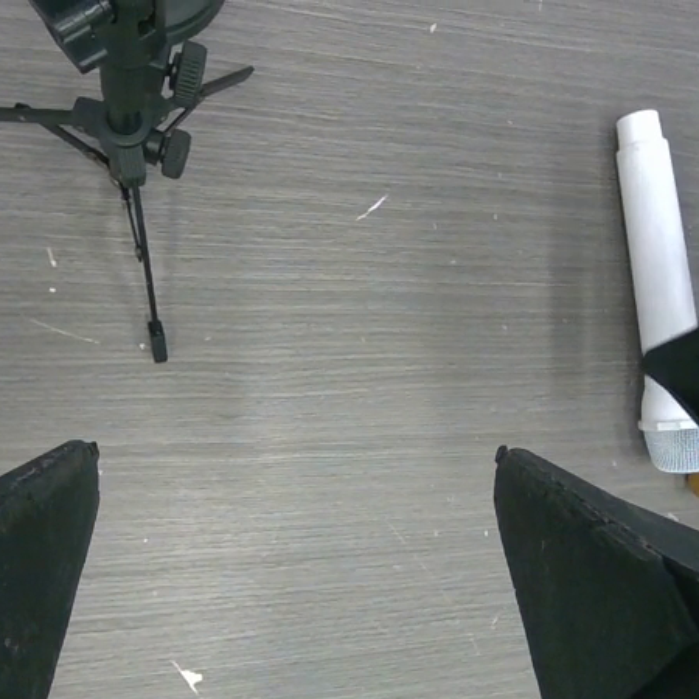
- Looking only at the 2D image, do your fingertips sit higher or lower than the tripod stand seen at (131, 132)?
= Lower
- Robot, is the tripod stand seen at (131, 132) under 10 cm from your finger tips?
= No
